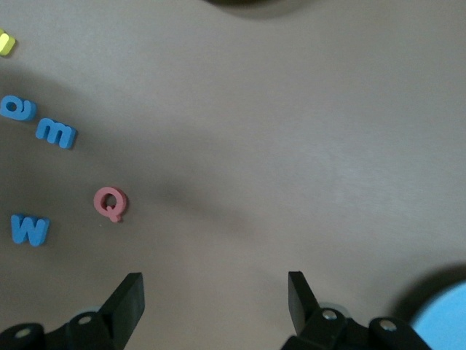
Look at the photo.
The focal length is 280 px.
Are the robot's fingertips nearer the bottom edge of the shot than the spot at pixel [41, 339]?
no

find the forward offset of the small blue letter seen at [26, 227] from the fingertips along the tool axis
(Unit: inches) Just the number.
5.6

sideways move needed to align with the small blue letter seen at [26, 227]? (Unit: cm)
left 21.5

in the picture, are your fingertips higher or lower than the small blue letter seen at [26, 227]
lower

